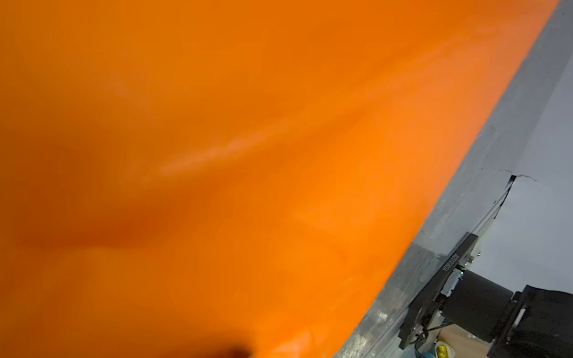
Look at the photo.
point (483, 255) observed depth = 697 millimeters
estimated depth of point (411, 310) = 342 millimeters
measured depth of point (475, 334) = 375 millimeters
distance between point (564, 200) and point (529, 193) = 45 millimeters
estimated depth of point (511, 313) = 364 millimeters
